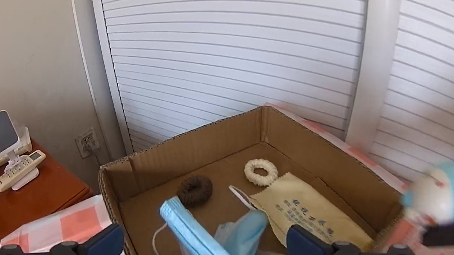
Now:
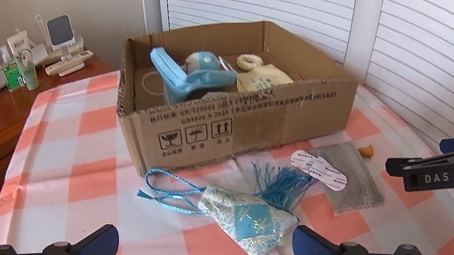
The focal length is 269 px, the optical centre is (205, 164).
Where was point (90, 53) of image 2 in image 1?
[42, 154]
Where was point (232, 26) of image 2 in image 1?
[228, 123]
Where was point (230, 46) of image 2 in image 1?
[227, 147]
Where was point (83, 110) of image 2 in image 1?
out of view
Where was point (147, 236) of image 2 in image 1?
out of view
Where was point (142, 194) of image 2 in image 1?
out of view
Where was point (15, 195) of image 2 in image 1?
out of view
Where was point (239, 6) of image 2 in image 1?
[206, 70]
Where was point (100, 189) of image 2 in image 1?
out of view
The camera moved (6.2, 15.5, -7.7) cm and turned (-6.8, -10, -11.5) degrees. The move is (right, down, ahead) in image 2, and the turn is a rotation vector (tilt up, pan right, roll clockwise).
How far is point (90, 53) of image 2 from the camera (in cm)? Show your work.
In image 1: (42, 154)
Lens distortion: too large to triangulate
Estimated depth ≈ 63.7 cm
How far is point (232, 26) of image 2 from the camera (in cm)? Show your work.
In image 1: (228, 123)
Lens distortion: too large to triangulate
Estimated depth ≈ 42.1 cm
